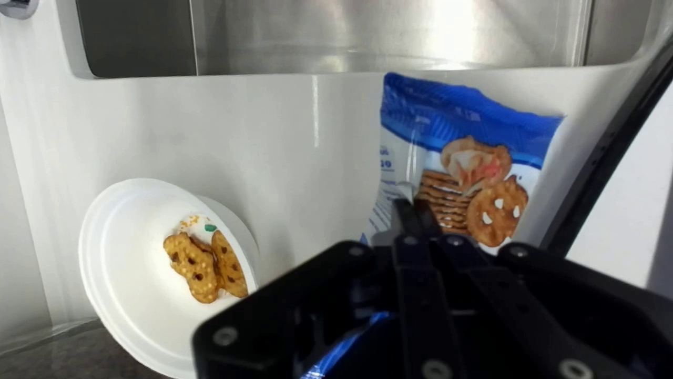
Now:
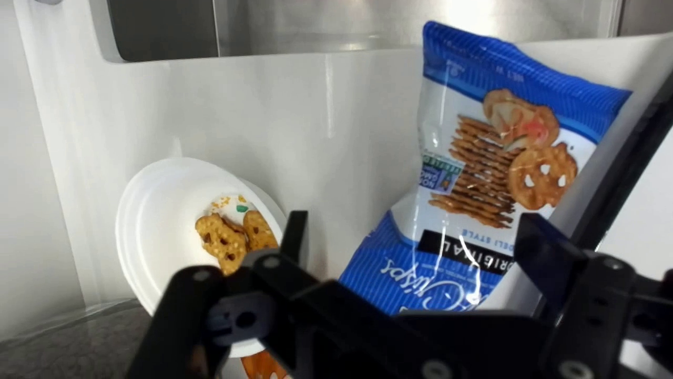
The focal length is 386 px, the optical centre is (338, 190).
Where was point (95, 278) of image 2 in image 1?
[63, 294]
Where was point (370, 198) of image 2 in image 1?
[337, 219]
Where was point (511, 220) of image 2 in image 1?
hidden
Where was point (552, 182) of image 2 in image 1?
[508, 215]
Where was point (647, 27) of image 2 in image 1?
[611, 51]
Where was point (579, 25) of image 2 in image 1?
[547, 47]
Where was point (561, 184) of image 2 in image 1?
[516, 215]
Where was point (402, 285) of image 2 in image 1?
hidden
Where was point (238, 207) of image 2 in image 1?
[207, 226]
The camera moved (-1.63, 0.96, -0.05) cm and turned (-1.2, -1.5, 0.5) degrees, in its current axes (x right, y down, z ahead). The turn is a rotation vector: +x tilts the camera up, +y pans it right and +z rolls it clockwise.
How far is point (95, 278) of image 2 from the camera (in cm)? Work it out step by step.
Match in image 1: (63, 294)
Lens distortion: small
With the camera's turn undone = (63, 294) rotated by (1.2, 1.5, -0.5) degrees = (80, 286)
Disparity in x = 80 - 95 = -15 px
Pixels from centre = 80 - 338 = -258 px
Depth = (focal length * move right - pixels from centre * move ahead) / disparity = (386 * (-1.63) - (-258) * (-0.05)) / (-15) = (-629.18 - 12.9) / (-15) = -642.08 / (-15) = 42.8 cm
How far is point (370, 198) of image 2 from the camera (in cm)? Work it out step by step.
Match in image 1: (337, 219)
Lens distortion: small
With the camera's turn undone = (337, 219) rotated by (1.2, 1.5, -0.5) degrees = (347, 211)
Disparity in x = 347 - 370 = -23 px
Pixels from centre = 347 - 338 = 9 px
Depth = (focal length * move right - pixels from centre * move ahead) / disparity = (386 * (-1.63) - 9 * (-0.05)) / (-23) = (-629.18 - (-0.45)) / (-23) = -628.73 / (-23) = 27.3 cm
